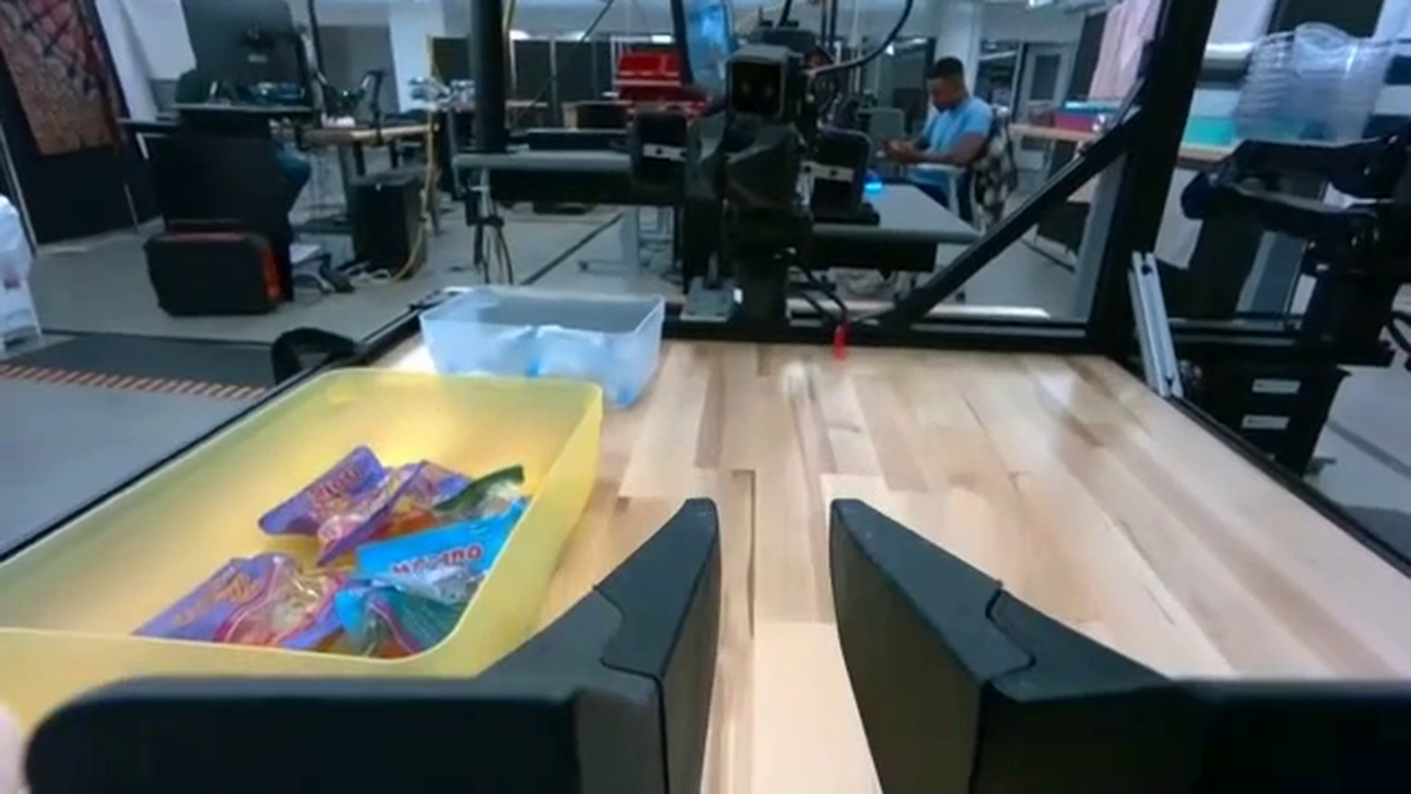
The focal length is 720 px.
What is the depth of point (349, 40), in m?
4.580
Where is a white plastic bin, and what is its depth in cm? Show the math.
Pixel: (521, 331)
Opposite edges: (425, 336), (658, 353)
Span in the image = sqrt((658 - 425)^2 + (353 - 336)^2) = 234 px
True span ≈ 19.0 cm
Depth = focal length * true span / span in the image = 720 * 19.0 / 234 = 58.5 cm
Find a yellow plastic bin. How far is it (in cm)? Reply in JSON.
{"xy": [124, 561], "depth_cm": 30.1}
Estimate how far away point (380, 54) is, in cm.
465.3
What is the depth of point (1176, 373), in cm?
64.5
